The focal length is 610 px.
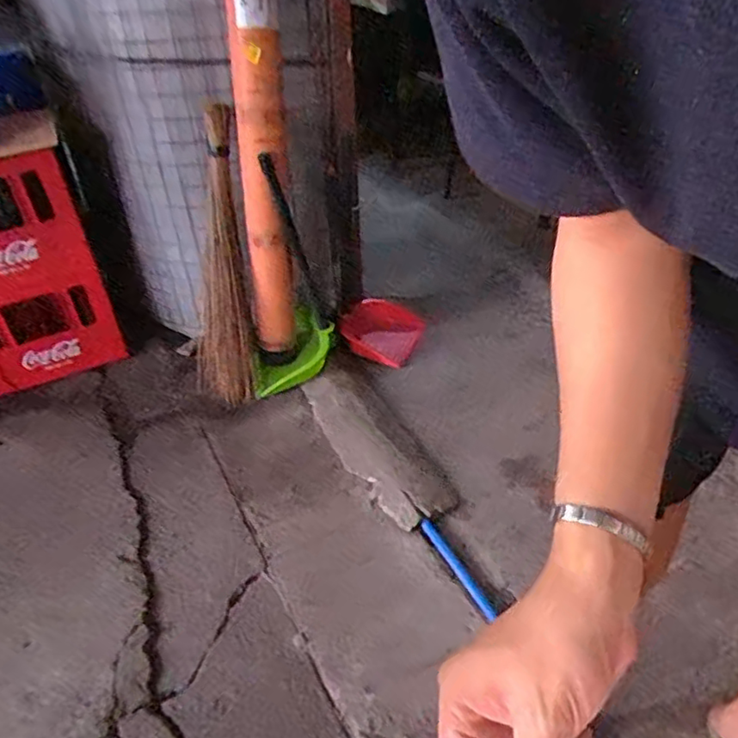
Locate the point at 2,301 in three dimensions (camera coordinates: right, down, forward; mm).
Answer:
(-985, -181, 1635)

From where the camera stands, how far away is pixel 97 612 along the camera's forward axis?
1.150 m

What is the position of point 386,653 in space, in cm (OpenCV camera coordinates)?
(3.2, 51.1, 109.6)

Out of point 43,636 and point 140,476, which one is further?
point 140,476

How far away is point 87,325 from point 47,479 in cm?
54.2

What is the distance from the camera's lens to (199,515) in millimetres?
1447

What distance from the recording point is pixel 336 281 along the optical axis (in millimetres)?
1797

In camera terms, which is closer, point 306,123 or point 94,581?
point 94,581

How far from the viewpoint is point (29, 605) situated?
117.4cm

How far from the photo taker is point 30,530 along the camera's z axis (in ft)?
4.613

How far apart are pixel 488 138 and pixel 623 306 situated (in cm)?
12.7

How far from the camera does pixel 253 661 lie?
3.584 feet

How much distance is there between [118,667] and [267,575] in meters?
0.302

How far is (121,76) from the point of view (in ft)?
4.751

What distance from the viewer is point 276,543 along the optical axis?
1.267 metres

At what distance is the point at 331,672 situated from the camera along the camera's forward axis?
1075 millimetres

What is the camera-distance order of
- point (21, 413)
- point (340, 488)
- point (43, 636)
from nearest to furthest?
point (43, 636)
point (340, 488)
point (21, 413)

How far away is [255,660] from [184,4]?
1.369 meters

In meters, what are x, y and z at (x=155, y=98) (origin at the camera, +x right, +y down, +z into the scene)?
(-0.510, -0.645, 1.453)

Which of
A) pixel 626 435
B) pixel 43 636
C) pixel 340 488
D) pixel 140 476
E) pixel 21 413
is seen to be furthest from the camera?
pixel 21 413

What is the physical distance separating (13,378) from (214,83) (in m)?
0.949

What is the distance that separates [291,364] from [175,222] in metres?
0.486

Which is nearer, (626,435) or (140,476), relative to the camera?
(626,435)
